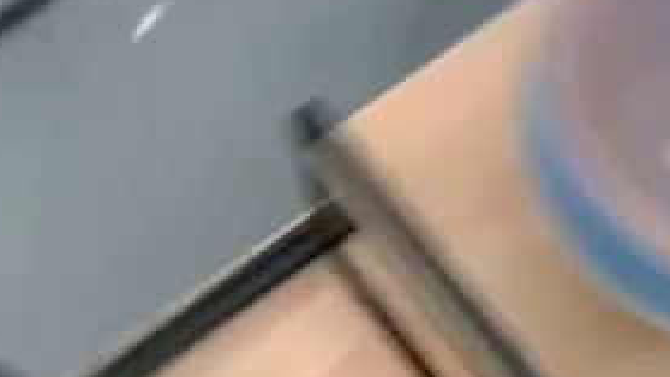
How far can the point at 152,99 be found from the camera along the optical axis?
1577 millimetres

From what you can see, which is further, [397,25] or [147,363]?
[397,25]

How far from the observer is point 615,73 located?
1.025 feet

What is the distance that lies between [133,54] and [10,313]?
59.6 cm

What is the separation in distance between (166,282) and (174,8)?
60.3cm

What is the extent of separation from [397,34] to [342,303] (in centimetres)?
115.4

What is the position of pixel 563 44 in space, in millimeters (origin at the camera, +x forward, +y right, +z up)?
(275, 71, 45)

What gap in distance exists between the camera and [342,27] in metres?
1.61

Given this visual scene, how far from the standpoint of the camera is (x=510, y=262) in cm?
50.4

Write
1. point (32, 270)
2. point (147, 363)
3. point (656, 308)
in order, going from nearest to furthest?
1. point (656, 308)
2. point (147, 363)
3. point (32, 270)

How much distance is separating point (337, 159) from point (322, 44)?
125.8 cm

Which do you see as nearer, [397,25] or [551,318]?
[551,318]

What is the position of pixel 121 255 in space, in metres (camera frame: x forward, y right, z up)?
(1.445, -0.410, -0.127)

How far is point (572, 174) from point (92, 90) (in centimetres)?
148.0

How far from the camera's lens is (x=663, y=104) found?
1.047 ft

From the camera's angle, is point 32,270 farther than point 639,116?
Yes

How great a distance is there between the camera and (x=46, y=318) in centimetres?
140.2

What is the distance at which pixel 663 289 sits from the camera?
24.0cm

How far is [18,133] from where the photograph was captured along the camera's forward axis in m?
1.57

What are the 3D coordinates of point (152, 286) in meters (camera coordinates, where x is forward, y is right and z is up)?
(1.413, -0.342, -0.182)

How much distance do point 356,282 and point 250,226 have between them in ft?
3.15

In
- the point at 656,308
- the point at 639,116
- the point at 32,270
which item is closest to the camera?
the point at 656,308

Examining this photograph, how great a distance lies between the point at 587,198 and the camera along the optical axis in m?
0.25
